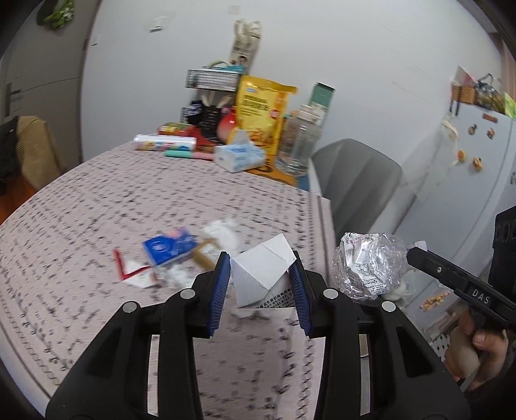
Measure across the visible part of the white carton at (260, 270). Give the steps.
True span ≈ 3.2 cm
Edges: (231, 272), (287, 270)
Span in pixels = √((287 - 231)² + (272 - 270)²) = 56 px
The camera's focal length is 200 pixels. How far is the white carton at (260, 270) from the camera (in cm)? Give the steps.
Depth = focal length · true span / span in pixels = 200 · 3.2 / 56 = 11.4 cm
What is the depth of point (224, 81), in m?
0.737
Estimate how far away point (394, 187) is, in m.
0.607
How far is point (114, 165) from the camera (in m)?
0.426
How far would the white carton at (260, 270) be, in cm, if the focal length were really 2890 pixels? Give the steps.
Depth = focal length · true span / span in pixels = 2890 · 3.2 / 56 = 165.1 cm
